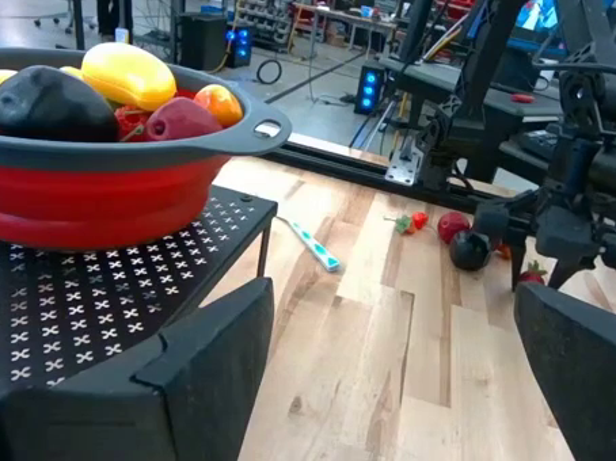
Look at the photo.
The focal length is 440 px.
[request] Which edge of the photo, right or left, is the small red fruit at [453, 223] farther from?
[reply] left
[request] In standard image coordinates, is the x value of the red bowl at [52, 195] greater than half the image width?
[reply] no
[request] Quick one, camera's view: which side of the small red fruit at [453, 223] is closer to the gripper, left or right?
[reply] left
